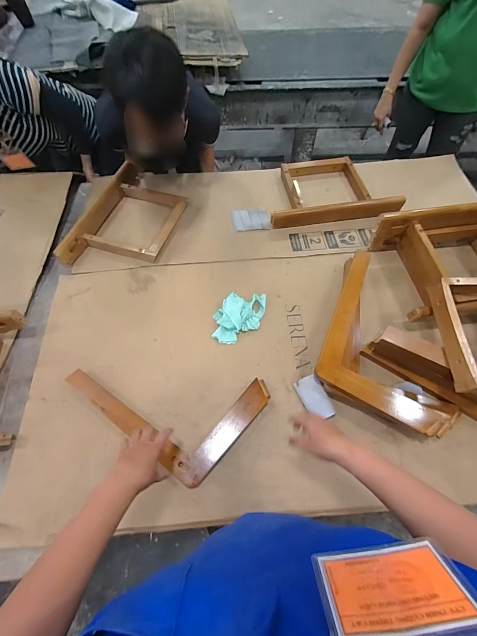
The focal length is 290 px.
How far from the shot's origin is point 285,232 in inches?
41.24

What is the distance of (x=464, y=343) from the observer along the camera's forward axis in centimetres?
66.7

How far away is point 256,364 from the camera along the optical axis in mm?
826

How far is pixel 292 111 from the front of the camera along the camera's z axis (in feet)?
5.121

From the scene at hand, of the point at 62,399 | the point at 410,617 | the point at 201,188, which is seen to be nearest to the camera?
the point at 410,617

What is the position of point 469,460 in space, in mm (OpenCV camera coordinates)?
(568, 349, 709)

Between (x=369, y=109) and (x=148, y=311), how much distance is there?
1588 millimetres

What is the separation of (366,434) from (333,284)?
1.530 ft

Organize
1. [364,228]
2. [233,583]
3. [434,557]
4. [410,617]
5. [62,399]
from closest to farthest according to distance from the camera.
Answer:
[410,617] < [434,557] < [233,583] < [62,399] < [364,228]

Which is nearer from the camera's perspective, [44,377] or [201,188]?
[44,377]

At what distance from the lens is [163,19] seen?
1495 millimetres

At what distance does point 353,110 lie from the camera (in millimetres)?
1564

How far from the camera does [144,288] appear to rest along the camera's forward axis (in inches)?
37.12

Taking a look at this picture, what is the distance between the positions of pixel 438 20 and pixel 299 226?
103.4cm

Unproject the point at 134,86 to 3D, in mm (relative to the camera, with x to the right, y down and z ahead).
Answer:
(-214, -478, 597)

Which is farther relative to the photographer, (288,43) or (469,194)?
(288,43)

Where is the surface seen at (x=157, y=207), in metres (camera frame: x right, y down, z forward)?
(-0.312, -0.425, 1.109)

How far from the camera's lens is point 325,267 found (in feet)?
3.241

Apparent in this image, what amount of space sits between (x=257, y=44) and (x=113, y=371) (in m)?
1.932

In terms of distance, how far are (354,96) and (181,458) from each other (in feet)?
6.069

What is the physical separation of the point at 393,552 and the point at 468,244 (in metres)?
1.120

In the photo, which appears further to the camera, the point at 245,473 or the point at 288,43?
the point at 288,43

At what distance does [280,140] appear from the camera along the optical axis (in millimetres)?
2172
